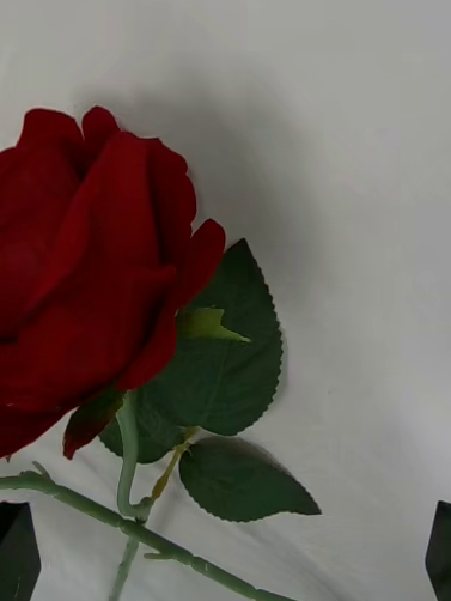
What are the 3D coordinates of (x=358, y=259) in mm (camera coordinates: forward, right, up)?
(131, 37, 12)

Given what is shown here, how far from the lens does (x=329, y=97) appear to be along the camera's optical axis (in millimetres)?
112

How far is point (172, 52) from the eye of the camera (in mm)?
117

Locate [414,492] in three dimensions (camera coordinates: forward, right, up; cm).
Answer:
(16.9, 6.7, -6.8)

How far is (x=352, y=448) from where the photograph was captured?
16.7 cm

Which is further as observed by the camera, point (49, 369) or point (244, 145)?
point (244, 145)

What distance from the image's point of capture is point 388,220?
0.123m

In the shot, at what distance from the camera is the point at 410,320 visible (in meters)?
0.136

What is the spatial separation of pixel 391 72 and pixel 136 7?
64mm

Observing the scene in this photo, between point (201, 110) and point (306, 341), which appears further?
point (306, 341)

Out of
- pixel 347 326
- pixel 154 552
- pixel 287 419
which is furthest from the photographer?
pixel 154 552

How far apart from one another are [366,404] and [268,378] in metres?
0.033

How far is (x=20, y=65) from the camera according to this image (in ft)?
0.425

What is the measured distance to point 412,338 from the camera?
0.139 m

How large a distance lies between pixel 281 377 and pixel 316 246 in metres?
0.050

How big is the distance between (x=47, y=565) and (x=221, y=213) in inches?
10.03

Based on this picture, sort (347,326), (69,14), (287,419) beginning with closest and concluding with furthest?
(69,14)
(347,326)
(287,419)

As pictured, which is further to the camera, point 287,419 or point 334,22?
point 287,419

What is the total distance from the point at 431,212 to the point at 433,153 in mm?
15

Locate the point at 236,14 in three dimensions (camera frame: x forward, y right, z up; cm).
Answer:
(10.9, 0.3, 6.8)

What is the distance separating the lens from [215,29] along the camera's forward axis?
111 millimetres

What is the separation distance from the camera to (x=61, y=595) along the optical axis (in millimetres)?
296

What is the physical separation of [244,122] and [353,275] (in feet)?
0.171
